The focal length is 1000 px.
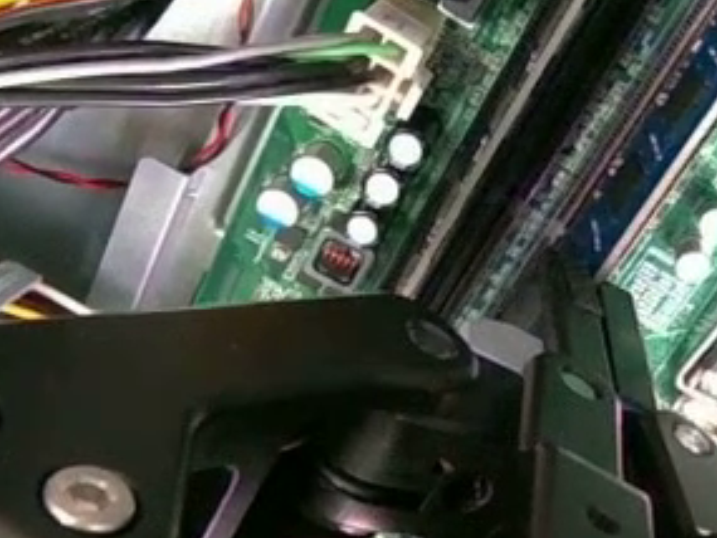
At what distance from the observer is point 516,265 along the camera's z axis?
18.6 centimetres

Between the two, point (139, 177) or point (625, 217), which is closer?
point (625, 217)

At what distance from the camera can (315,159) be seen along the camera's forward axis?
18.4 cm

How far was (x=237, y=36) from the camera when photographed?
0.644ft

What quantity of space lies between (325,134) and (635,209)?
58 mm

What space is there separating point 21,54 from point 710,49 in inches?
4.13

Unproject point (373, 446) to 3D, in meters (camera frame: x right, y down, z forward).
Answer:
(0.002, 0.020, 0.109)

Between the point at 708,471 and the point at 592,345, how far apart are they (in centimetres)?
2.9

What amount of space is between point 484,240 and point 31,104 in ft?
0.26

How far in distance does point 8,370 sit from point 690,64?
4.92 inches

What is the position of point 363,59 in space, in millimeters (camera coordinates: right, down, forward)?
(1, -31, 155)

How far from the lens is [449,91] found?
175 mm

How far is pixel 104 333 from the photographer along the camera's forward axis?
0.09m

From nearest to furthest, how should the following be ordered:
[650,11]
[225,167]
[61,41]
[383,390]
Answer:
[383,390] → [61,41] → [650,11] → [225,167]

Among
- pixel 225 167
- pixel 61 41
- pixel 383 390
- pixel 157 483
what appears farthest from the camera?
pixel 225 167

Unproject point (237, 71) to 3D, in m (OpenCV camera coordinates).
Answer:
(-0.016, -0.026, 0.143)

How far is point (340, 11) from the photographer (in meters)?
0.18

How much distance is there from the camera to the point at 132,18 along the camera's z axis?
141 millimetres

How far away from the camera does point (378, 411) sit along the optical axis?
10.8 cm

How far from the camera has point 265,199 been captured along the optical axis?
0.19 metres

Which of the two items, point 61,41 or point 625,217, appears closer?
point 61,41

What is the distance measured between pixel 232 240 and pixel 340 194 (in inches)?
1.13
